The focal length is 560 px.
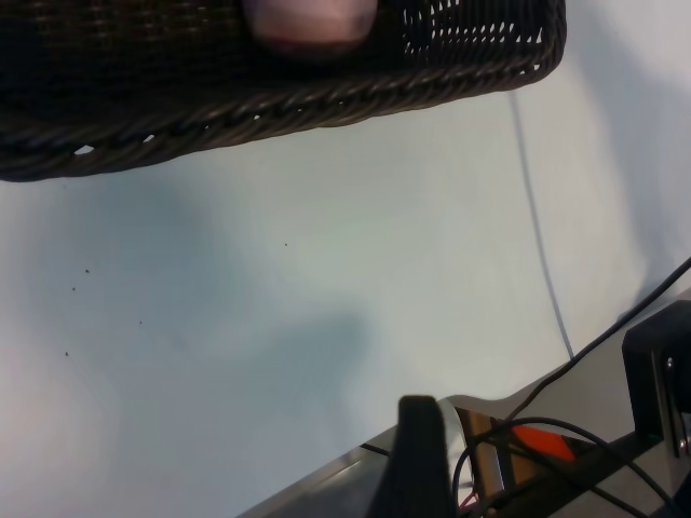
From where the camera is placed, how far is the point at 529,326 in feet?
1.32

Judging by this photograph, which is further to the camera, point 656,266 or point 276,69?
point 656,266

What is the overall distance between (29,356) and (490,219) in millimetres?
276

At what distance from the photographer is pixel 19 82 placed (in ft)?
0.72

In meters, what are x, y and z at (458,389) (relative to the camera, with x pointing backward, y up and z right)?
(-0.370, -0.095, 0.070)

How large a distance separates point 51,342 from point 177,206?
79mm

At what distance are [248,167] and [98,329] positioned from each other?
103mm

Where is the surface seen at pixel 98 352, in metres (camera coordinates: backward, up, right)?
(-0.250, -0.048, -0.113)

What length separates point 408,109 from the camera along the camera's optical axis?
9.24 inches

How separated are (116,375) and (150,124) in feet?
0.42

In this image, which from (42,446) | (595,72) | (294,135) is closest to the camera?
(42,446)

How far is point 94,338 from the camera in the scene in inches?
9.79

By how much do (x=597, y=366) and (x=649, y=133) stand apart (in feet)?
0.65

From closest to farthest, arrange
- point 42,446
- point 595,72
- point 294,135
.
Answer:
1. point 42,446
2. point 294,135
3. point 595,72

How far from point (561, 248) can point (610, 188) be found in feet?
0.24

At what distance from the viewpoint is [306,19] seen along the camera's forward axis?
25.7cm

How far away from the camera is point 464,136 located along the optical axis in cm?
36.0

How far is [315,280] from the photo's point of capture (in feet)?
1.01

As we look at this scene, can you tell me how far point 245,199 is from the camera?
0.928 ft

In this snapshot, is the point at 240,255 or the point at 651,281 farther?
the point at 651,281

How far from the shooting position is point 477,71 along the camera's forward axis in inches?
9.72

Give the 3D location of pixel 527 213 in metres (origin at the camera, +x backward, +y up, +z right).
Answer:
(-0.395, 0.022, 0.123)

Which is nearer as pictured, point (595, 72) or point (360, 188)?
point (360, 188)
